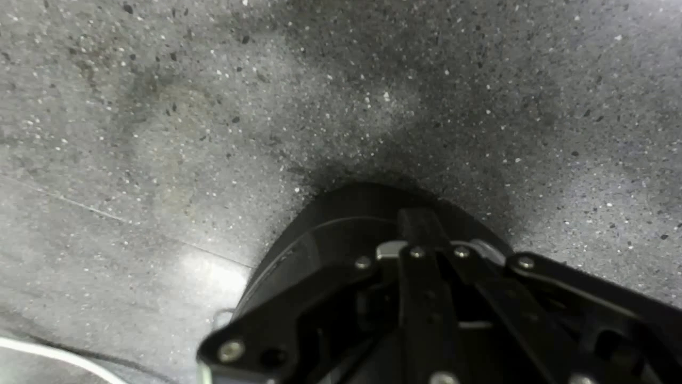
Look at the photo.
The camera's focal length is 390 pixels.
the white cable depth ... 0.401 m
